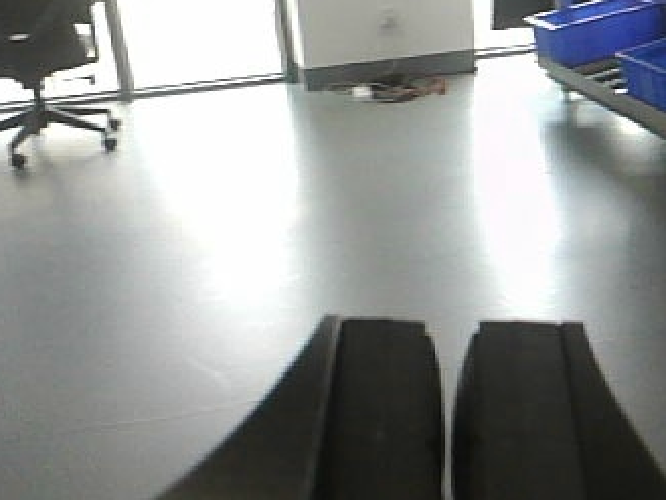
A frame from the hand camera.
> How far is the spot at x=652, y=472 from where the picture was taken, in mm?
87 mm
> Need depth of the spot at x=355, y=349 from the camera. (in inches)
4.2 in
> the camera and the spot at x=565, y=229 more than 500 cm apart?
No
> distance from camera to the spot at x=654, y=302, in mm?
2309 mm
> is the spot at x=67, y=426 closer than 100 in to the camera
Yes
